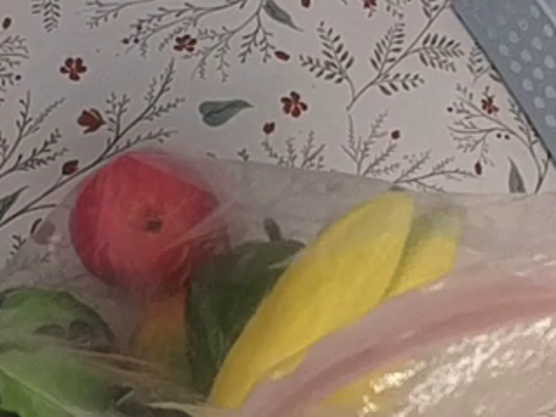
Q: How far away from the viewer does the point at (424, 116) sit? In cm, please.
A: Roughly 38.7 centimetres.
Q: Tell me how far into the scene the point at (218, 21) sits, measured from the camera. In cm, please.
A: Around 38.3 centimetres.
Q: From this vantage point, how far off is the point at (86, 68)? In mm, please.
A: The camera is 356 millimetres from the point at (86, 68).
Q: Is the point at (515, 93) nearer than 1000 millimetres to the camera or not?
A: Yes
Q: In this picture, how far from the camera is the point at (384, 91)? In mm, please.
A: Estimated at 387 millimetres.
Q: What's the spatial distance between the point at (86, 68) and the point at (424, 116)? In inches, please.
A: I get 8.8 inches.
